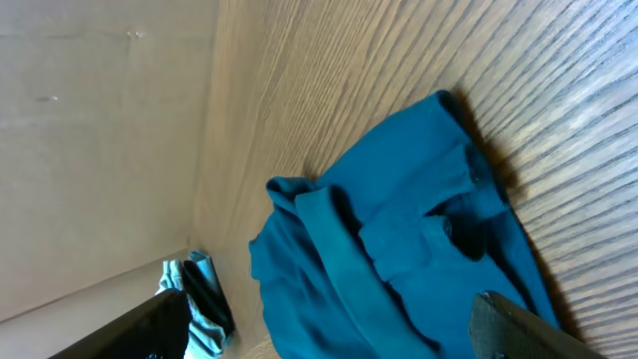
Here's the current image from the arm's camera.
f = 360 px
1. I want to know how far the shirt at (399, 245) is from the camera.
In camera coordinates, the shirt at (399, 245) has a depth of 24.7 cm.
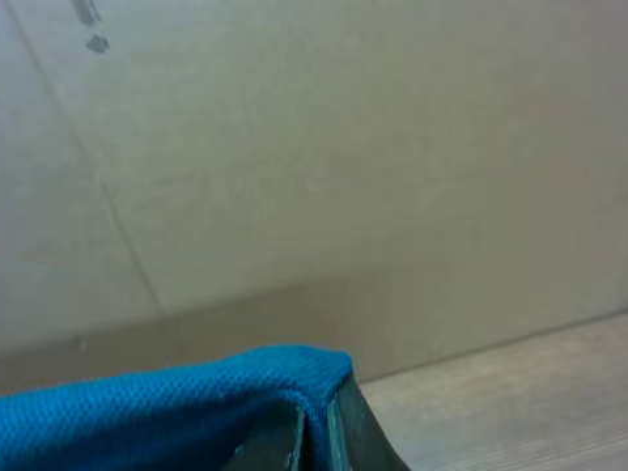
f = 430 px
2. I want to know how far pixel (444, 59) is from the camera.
In camera coordinates, pixel (444, 59) has a depth of 37.5 cm.
